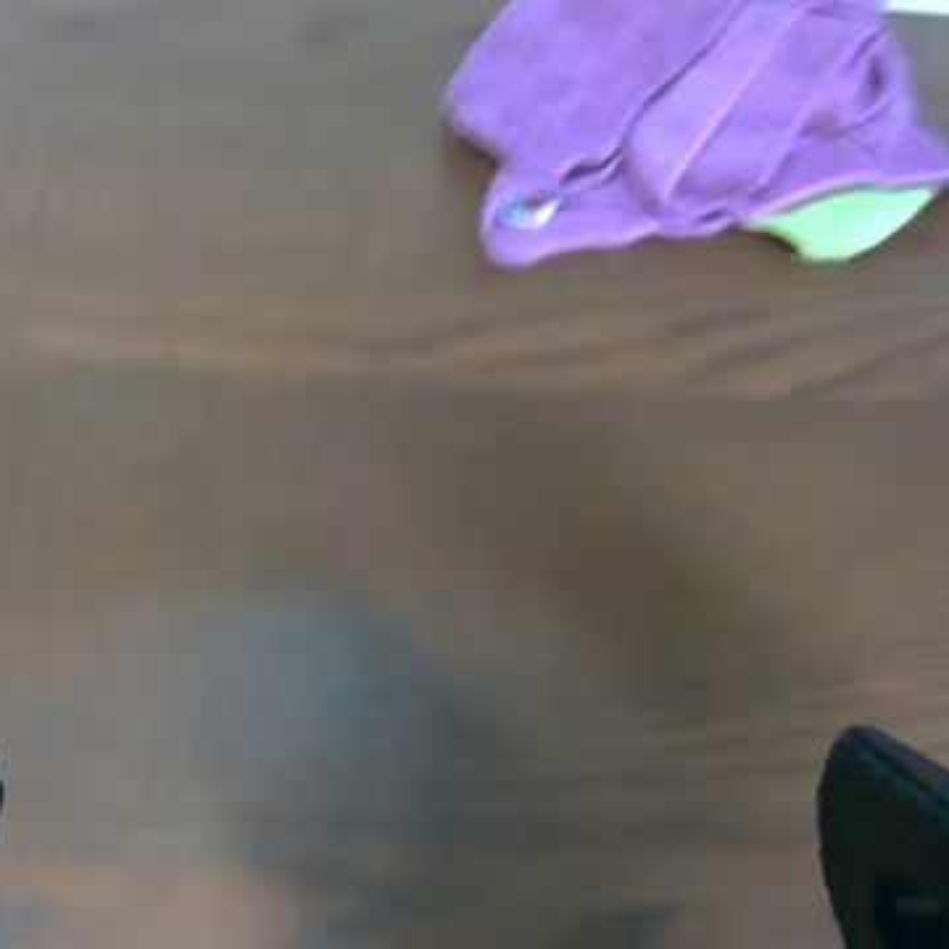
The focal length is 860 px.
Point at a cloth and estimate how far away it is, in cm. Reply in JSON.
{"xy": [670, 117], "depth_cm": 38.8}
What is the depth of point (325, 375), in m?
0.320
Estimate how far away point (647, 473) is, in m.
0.307
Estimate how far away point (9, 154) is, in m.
0.385
